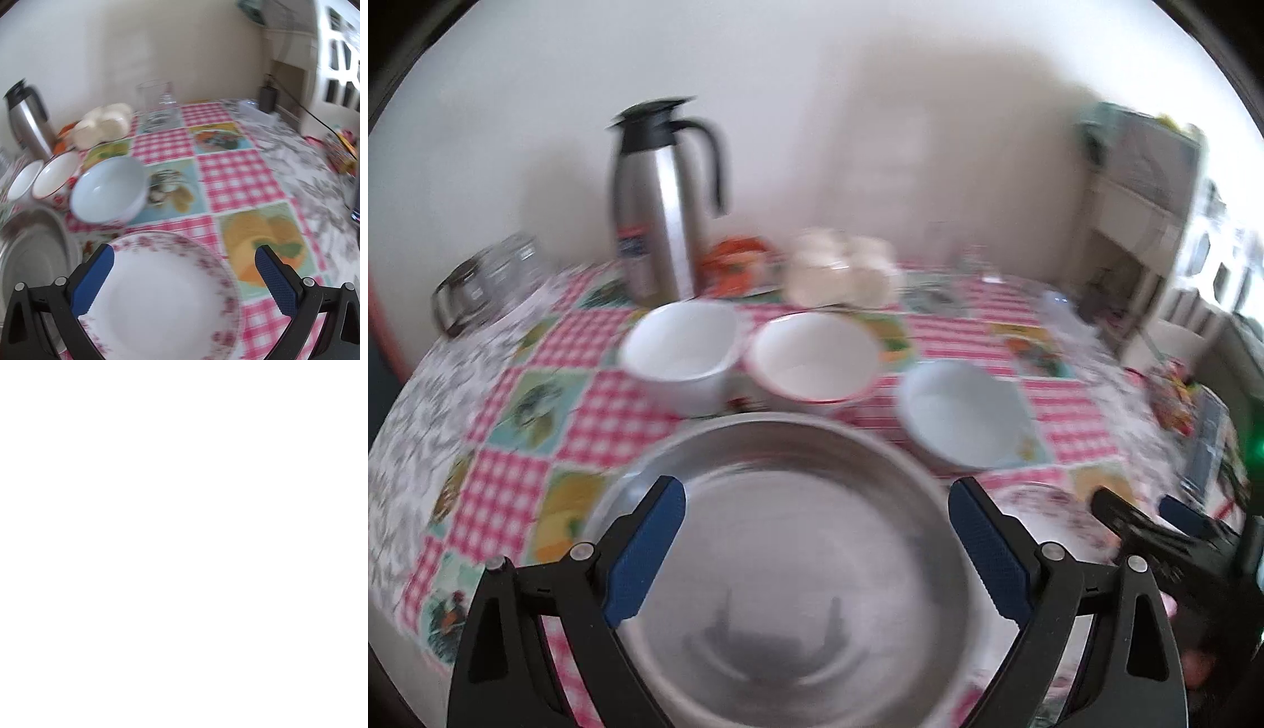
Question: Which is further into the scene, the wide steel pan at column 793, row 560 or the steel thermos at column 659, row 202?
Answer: The steel thermos

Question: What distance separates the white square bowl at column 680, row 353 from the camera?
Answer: 34.6 centimetres

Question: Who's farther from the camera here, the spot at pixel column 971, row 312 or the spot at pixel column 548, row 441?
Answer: The spot at pixel column 971, row 312

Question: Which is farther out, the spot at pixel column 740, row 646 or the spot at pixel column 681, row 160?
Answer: The spot at pixel column 681, row 160

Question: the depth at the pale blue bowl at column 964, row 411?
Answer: 29.7 centimetres

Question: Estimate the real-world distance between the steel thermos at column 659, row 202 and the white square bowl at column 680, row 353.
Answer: 19.0 centimetres

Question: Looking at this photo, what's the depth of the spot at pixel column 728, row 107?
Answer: 40.4 centimetres

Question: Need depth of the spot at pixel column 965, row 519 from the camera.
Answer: 9.7 centimetres

